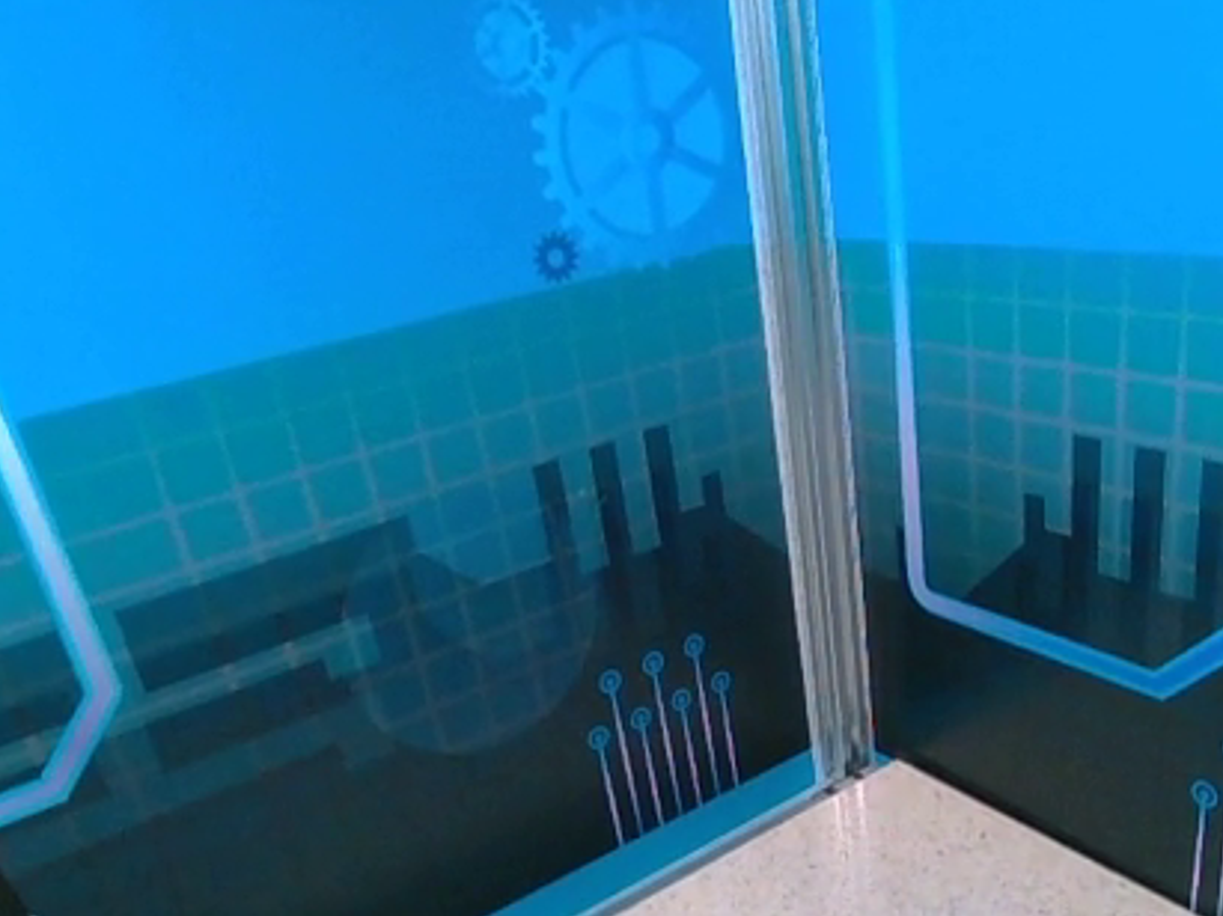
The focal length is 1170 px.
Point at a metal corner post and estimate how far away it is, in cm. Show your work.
Pixel: (790, 358)
Opposite edges: (766, 351), (843, 345)
Span in the image = √((843 − 766)² + (351 − 345)²) = 77 px
True span ≈ 5.5 cm
Distance = focal length × true span ÷ span in the image = 1170 × 5.5 ÷ 77 = 83.6 cm
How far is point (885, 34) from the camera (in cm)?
71.4
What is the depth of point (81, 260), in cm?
58.0
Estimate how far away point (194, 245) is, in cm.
60.8
